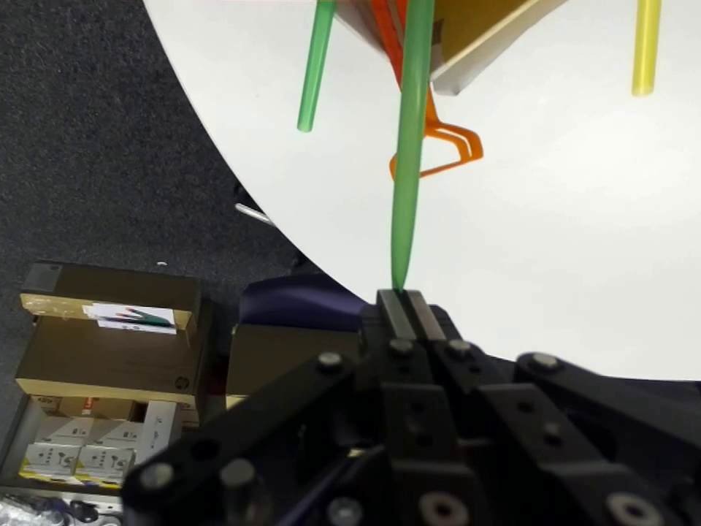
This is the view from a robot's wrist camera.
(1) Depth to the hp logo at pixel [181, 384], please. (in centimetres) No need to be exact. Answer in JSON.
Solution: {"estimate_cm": 172}
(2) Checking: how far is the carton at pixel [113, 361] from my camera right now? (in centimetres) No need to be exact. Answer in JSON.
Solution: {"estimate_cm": 172}
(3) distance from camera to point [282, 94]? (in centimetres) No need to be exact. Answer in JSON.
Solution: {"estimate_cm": 35}
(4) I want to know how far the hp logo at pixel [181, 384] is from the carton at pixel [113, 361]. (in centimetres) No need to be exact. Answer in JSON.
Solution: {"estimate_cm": 26}
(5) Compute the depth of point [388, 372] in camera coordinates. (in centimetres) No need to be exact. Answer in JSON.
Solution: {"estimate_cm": 11}
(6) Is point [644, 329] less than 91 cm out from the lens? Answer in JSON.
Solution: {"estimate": true}
